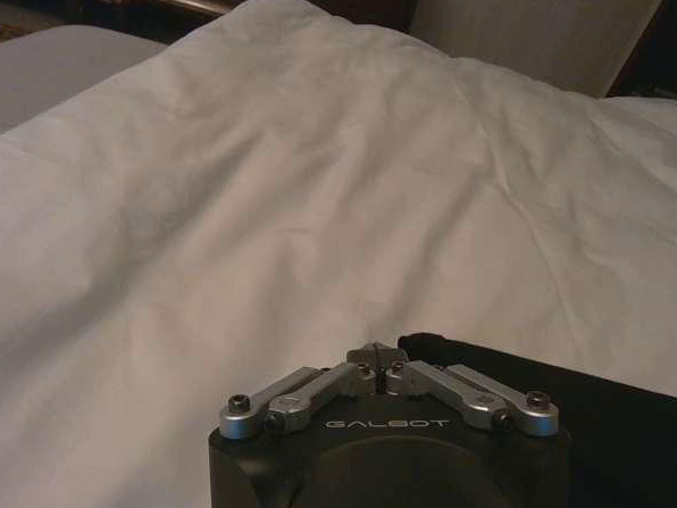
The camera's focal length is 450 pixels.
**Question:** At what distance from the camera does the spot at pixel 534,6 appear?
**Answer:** I'd say 285.3 cm.

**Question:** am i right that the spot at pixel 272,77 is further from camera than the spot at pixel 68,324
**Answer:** Yep

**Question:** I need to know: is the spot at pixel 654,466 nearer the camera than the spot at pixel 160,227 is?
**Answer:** Yep

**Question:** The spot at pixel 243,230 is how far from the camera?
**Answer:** Around 35.0 cm.

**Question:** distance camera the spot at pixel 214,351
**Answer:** It's 25.2 cm away.

